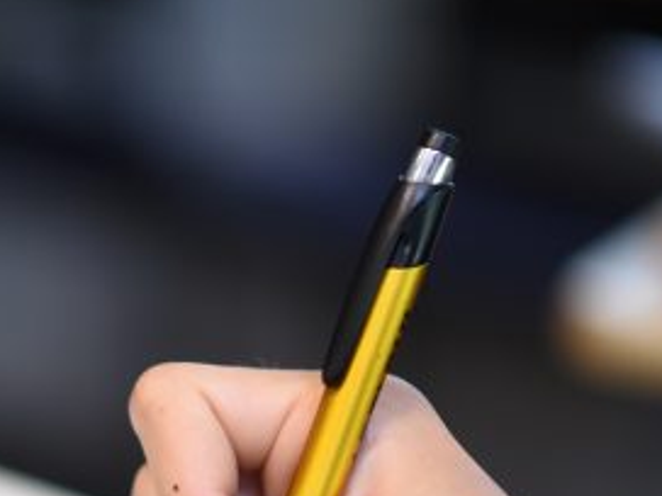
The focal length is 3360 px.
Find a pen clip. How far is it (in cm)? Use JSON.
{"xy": [383, 256], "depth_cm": 62.1}
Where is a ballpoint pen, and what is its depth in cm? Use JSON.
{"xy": [346, 402], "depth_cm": 62.4}
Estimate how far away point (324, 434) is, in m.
0.623
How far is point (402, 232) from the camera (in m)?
0.619
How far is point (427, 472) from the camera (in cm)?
62.5
